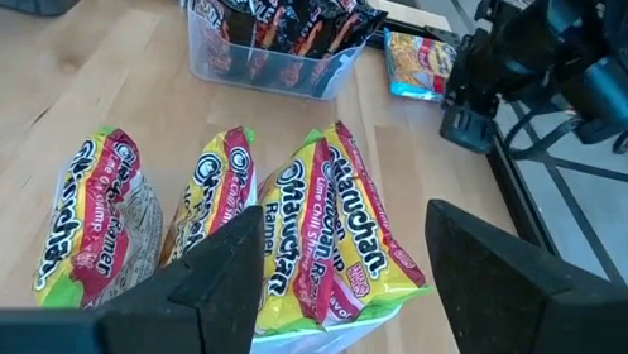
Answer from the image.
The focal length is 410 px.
For the log: distance between pixel column 196, row 60 and pixel column 90, row 91 (cm)? No need to be exact. Answer in JSON.
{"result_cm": 12}
Range to pixel column 134, row 195 (cm)? No need to be exact. Answer in JSON.
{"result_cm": 23}
Between pixel column 388, row 111 and pixel column 602, row 123, how far is it (cm)? No need to be exact. Answer in JSON.
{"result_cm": 23}
I want to know how far pixel column 388, row 111 is from the camera. [cm] No need to be exact. Answer in JSON.
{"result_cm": 52}
How far away from the viewer does pixel column 90, row 91 sit (cm)? No need to be exact. Answer in JSON.
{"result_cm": 40}
Pixel column 585, row 277 is how far from pixel column 134, row 195 (cm)? No need to be exact. Answer in JSON.
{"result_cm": 22}
Hey, which is nearer the camera, pixel column 585, row 277 or pixel column 105, row 172? Answer in JSON.
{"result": "pixel column 585, row 277"}
